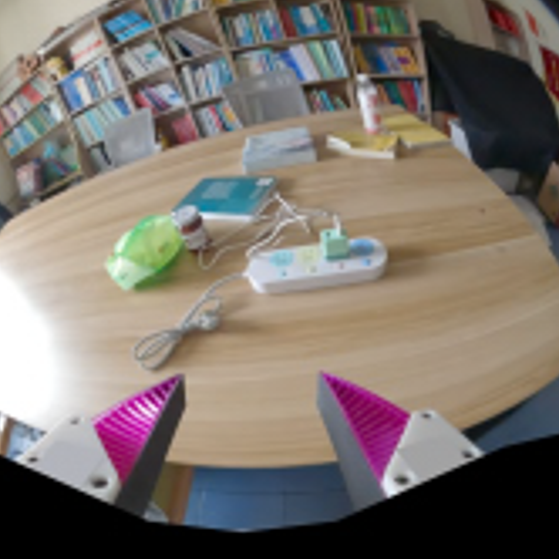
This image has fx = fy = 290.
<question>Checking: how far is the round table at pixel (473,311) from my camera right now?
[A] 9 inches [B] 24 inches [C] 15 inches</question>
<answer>C</answer>
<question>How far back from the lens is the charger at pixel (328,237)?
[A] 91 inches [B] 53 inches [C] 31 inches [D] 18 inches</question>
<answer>D</answer>
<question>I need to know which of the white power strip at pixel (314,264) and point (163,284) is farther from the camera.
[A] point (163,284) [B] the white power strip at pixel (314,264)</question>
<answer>A</answer>
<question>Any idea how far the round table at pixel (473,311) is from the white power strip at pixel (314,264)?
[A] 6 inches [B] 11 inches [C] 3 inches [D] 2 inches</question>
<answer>B</answer>
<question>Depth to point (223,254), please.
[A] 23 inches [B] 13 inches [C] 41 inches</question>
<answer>A</answer>
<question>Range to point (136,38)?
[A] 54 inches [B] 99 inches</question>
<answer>A</answer>
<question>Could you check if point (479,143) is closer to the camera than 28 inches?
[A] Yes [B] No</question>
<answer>B</answer>
